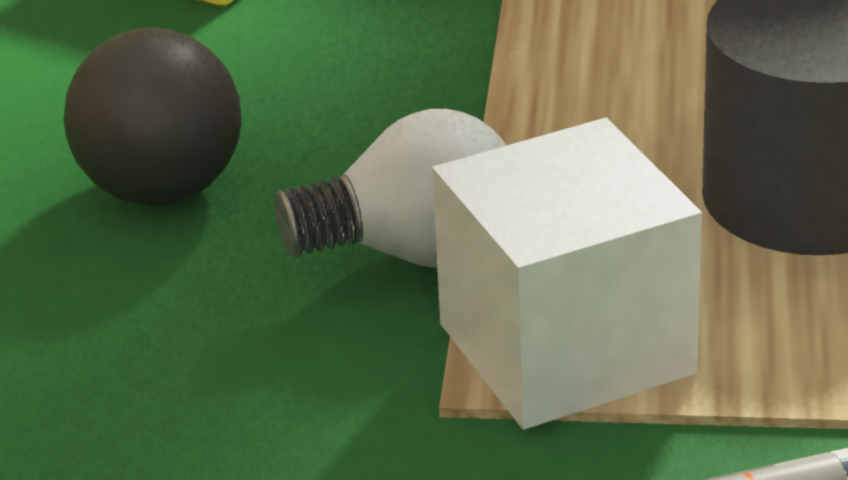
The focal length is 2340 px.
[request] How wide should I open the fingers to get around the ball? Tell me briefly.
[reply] Roughly 0.044 m.
